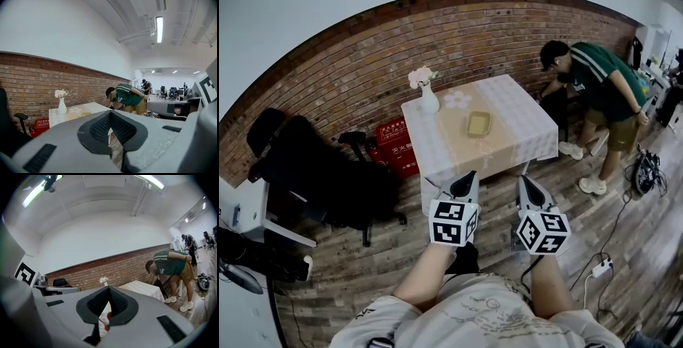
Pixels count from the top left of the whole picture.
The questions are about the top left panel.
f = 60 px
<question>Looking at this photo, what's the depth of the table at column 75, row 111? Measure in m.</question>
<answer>Estimated at 0.708m.</answer>
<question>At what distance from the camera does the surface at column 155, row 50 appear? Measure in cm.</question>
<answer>Somewhere near 235.2cm.</answer>
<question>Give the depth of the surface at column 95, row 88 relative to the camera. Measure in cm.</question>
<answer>Somewhere near 140.3cm.</answer>
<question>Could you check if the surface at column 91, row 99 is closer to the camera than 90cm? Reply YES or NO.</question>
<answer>NO</answer>
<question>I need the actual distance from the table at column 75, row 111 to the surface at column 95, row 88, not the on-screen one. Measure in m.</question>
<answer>Best guess: 0.764m.</answer>
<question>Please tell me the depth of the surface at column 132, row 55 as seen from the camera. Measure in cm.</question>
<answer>The surface at column 132, row 55 sits about 323.5cm away.</answer>
